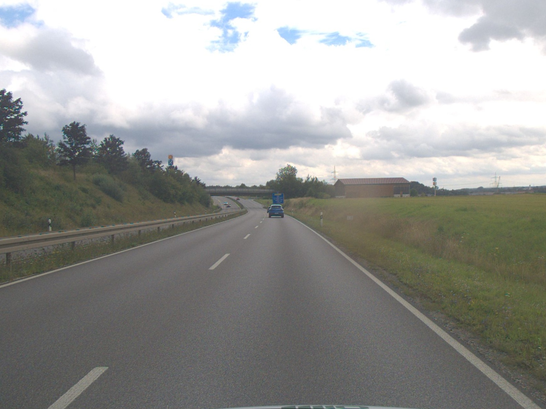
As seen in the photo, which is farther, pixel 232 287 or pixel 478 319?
pixel 232 287

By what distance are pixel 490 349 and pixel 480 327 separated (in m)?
0.84

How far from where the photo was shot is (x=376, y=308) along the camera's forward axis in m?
8.14

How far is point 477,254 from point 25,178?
46.1 meters

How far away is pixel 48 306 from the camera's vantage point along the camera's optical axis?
331 inches

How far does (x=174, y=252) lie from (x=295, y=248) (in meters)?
4.16

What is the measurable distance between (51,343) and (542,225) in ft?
51.4

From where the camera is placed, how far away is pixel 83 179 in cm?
8096

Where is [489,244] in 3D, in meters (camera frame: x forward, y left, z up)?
(17.38, -6.92, -1.22)

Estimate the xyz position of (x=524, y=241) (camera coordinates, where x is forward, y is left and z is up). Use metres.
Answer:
(16.32, -7.57, -1.06)

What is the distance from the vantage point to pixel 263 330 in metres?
6.71

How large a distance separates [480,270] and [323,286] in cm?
613

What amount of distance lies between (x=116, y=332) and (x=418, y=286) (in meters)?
5.71

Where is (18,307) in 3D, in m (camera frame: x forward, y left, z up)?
(8.38, 3.78, -1.47)

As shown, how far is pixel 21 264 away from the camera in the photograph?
519 inches

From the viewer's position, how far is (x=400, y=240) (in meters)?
26.1

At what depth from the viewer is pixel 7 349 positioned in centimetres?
599

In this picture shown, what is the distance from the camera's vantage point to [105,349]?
19.5ft

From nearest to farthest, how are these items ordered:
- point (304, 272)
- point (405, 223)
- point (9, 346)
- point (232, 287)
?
point (9, 346) → point (232, 287) → point (304, 272) → point (405, 223)

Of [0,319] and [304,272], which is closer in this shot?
[0,319]

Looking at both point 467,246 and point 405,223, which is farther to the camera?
point 405,223

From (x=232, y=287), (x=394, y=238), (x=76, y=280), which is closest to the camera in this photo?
(x=232, y=287)

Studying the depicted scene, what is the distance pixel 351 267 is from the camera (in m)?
13.2
